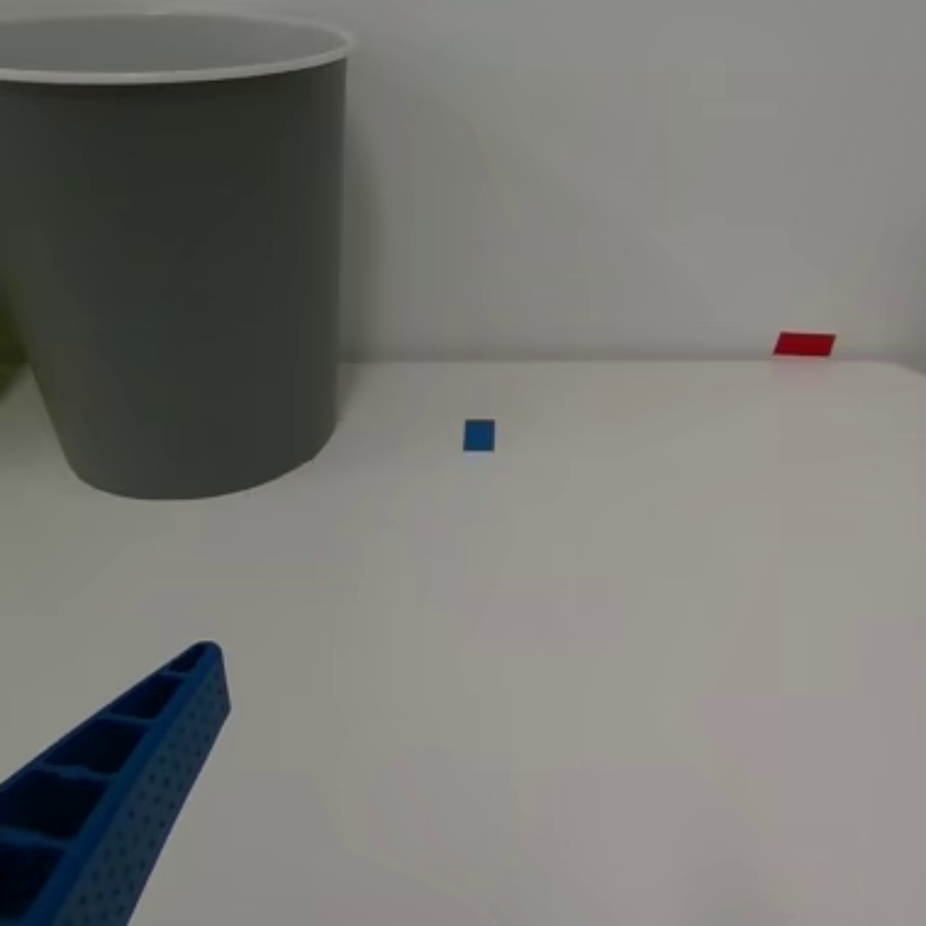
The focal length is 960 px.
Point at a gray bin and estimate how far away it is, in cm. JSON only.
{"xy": [179, 257], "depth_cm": 45.1}
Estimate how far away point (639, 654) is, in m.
0.437
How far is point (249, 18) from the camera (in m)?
0.562
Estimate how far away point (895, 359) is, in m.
0.732
